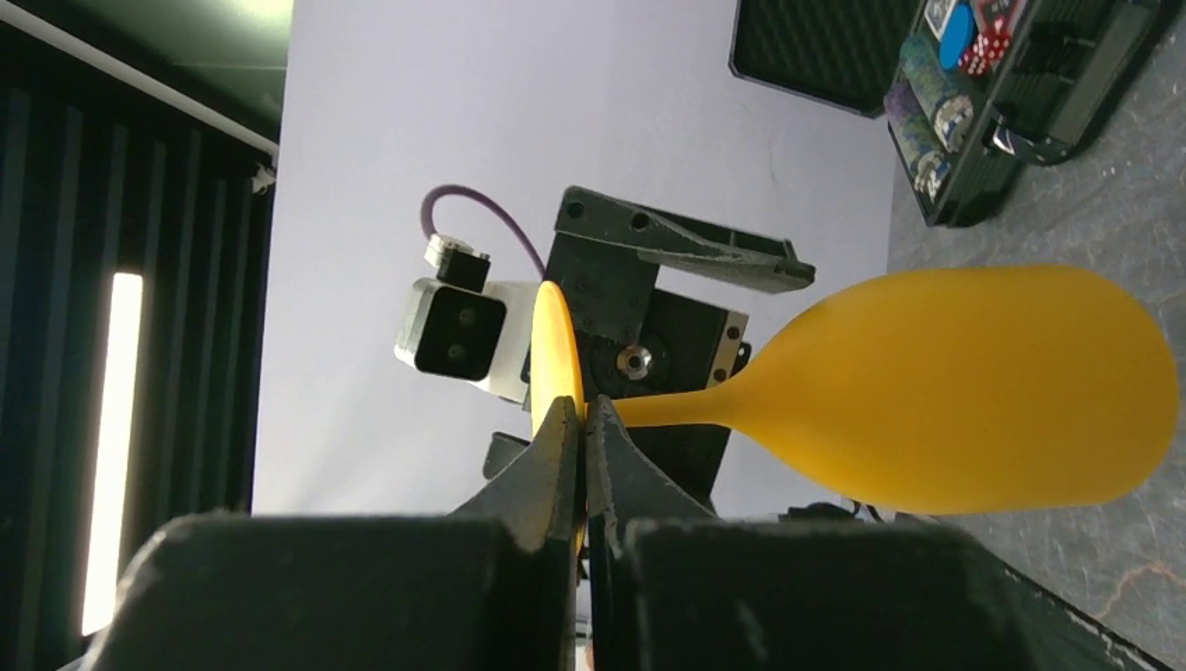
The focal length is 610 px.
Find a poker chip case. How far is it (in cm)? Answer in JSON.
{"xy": [1048, 94], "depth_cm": 43.4}
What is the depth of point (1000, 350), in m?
0.157
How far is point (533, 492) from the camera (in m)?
0.086
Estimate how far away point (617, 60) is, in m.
0.906
